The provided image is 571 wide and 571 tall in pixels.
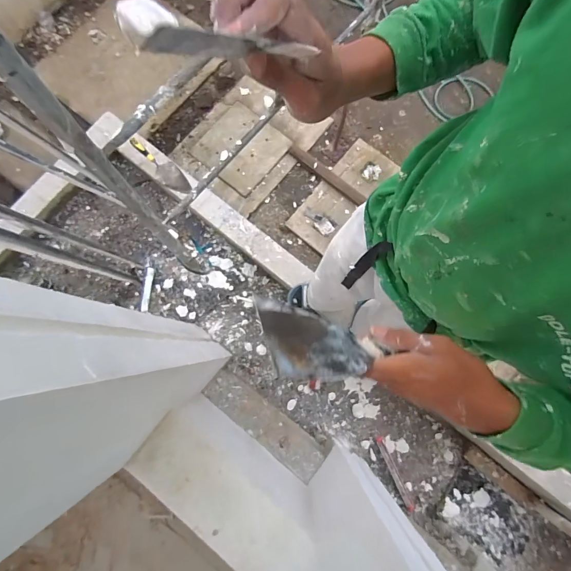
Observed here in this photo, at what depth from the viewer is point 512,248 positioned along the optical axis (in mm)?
259

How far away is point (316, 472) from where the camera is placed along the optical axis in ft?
4.436

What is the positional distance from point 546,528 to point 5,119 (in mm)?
2400

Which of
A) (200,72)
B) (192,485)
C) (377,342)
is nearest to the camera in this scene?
(377,342)

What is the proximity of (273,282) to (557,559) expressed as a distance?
174.5 centimetres

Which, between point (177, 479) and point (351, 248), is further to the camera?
point (177, 479)

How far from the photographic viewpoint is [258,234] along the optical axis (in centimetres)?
149.6

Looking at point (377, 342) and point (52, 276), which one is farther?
point (52, 276)

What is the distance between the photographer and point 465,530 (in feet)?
4.906

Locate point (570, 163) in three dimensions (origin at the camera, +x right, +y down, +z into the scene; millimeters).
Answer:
(165, -71, 198)

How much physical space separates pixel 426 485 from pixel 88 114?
9.772 ft

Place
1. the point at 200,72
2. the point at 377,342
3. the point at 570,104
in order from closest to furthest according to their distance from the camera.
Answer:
the point at 570,104, the point at 377,342, the point at 200,72

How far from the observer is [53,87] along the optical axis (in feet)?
7.055

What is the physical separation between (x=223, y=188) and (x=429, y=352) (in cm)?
202.3

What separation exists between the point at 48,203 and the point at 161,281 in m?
0.637

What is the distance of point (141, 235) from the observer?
1.562 metres

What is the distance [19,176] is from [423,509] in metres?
2.886

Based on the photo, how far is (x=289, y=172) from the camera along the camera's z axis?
2.157 metres

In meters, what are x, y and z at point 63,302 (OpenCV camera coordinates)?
(-1.016, 0.077, 1.533)

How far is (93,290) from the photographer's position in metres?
1.535

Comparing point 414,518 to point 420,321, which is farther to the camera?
point 414,518

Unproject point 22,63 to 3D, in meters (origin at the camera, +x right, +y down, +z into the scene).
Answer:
(-0.350, -0.296, 0.448)

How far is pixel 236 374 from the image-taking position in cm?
149.7
